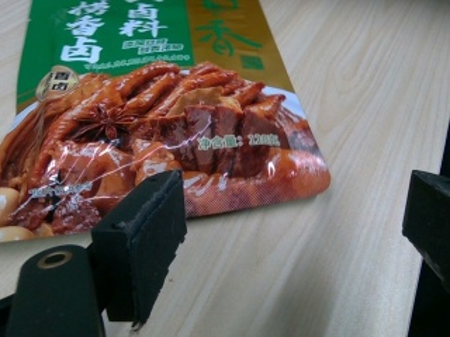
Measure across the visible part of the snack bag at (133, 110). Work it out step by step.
Actual span ≈ 15.3 cm
Edge pixels: (16, 120), (295, 98)
Span in pixels = √((295 - 16)² + (120 - 98)²) = 280 px
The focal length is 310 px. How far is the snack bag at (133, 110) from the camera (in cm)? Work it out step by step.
Depth = focal length · actual span / span in pixels = 310 · 15.3 / 280 = 16.9 cm
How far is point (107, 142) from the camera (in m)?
0.146
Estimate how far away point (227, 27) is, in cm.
21.3
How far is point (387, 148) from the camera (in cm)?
17.6
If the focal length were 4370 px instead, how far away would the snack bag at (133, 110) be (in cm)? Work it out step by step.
Depth = focal length · actual span / span in pixels = 4370 · 15.3 / 280 = 238.8 cm
